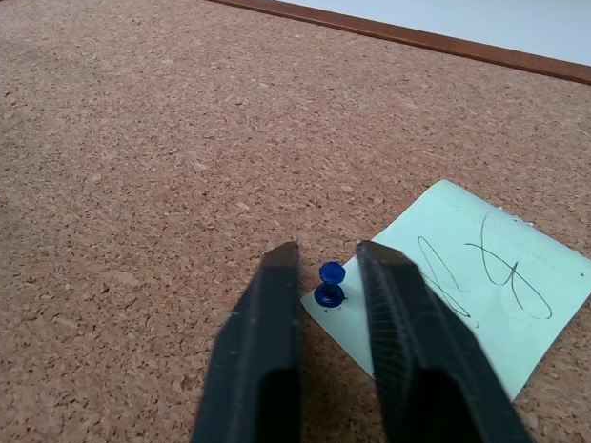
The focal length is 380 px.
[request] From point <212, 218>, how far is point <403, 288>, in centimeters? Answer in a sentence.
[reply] The straight-line distance between point <212, 218> and point <403, 288> is 6.5 cm.
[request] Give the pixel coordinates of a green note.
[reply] <467, 277>
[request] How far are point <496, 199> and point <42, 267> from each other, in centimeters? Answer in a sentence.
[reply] distance from point <496, 199> to point <42, 267> is roughly 14.5 cm
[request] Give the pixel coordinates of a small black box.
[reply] This photo doesn't show any small black box.
